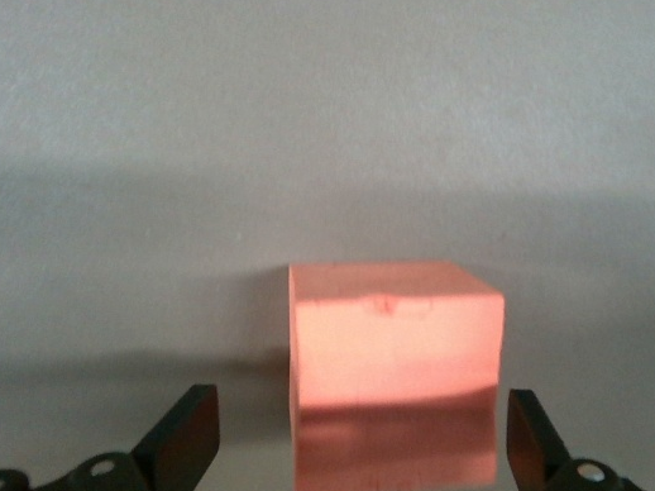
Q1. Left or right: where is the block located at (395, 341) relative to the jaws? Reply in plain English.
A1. Relative to my fingers, the block located at (395, 341) is on my right.

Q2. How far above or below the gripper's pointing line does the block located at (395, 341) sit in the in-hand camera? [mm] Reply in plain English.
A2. Seen from the wrist camera, the block located at (395, 341) sits off the gripper axis vertically, at 35 millimeters up.

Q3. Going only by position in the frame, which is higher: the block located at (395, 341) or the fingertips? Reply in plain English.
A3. The block located at (395, 341) is higher in the frame.

